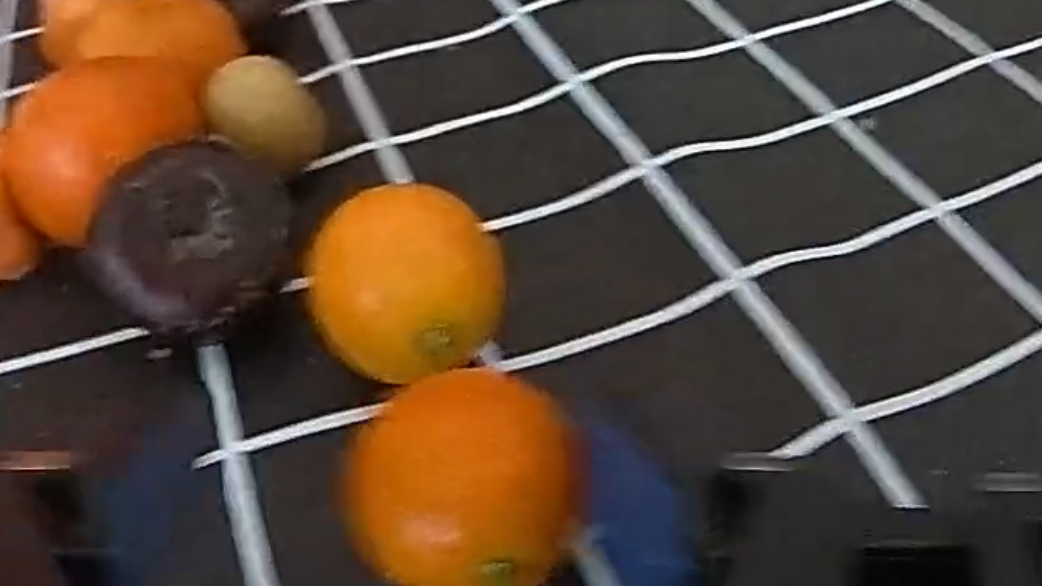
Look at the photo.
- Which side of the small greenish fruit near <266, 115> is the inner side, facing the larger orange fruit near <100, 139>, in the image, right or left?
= left
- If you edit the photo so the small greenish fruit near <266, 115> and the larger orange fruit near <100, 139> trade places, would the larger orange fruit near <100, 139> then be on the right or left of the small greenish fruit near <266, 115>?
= right
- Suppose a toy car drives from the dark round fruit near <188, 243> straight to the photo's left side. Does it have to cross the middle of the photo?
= no
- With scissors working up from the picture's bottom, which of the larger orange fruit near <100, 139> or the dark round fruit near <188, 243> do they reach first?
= the dark round fruit
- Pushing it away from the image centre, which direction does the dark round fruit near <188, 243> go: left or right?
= left
